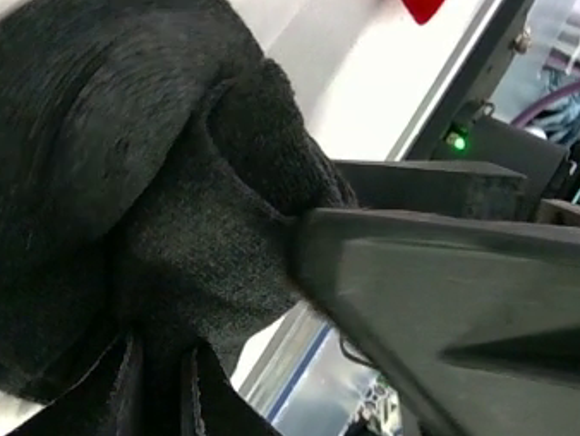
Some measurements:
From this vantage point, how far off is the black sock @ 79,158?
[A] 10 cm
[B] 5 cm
A
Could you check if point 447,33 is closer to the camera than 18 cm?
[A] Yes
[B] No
B
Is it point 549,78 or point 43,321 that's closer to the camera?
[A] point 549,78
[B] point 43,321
B
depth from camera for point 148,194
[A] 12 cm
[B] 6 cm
A
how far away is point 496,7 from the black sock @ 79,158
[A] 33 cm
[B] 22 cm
A
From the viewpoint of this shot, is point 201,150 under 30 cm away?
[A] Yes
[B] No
A
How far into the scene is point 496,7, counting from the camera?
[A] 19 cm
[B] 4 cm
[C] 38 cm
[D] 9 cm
C
